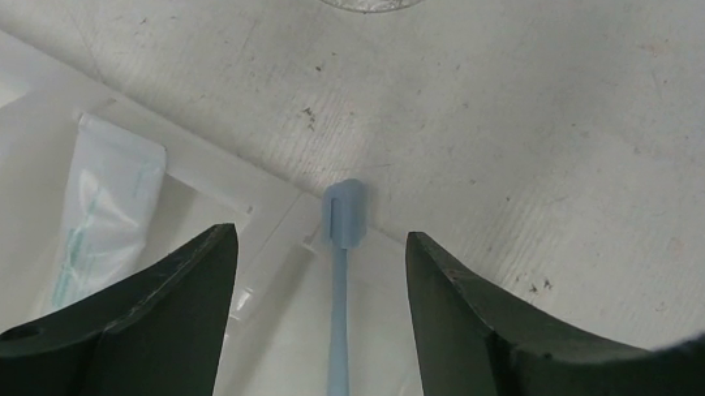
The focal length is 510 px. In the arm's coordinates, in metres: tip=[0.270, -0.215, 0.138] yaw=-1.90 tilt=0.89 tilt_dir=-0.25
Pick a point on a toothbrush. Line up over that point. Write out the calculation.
Toothbrush: at (343, 202)
Spot straight below the gripper: (342, 222)
Gap right in the picture ≈ 0.000 m
Gap up in the picture ≈ 0.009 m
Picture right, in the arm's axes = (cos(yaw), sin(yaw)) = (cos(-1.90), sin(-1.90)) = (-0.323, -0.946)
Picture up, in the arm's axes = (-sin(yaw), cos(yaw)) = (0.946, -0.323)
Move = gap right × picture right + gap up × picture up = 0.000 × (-0.323, -0.946) + 0.009 × (0.946, -0.323) = (0.009, -0.003) m
New position = tip + move = (0.270, -0.215) + (0.009, -0.003) = (0.279, -0.218) m
Distance to move = √(0.009² + (-0.003)²) = 0.009 m
Lined up before moving (within 0.02 m)? 0.009 < 0.02, so yes
